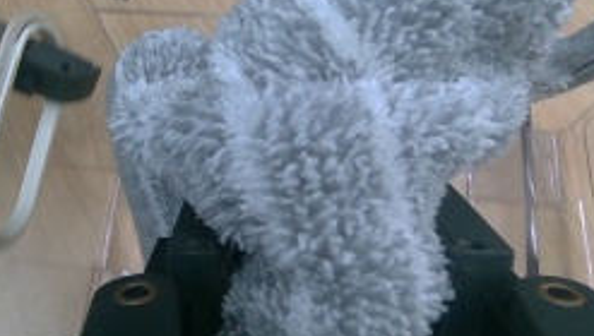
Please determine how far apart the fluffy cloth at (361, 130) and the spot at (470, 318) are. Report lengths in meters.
roughly 0.032 meters

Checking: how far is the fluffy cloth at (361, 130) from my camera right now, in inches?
I'd say 2.9 inches.

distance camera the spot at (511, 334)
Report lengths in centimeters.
Its depth is about 7.0 centimeters.

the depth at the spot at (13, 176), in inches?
Maybe 11.0 inches.

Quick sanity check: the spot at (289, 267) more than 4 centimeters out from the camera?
yes

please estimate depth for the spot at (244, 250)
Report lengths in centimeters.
Somewhere near 7.7 centimeters.

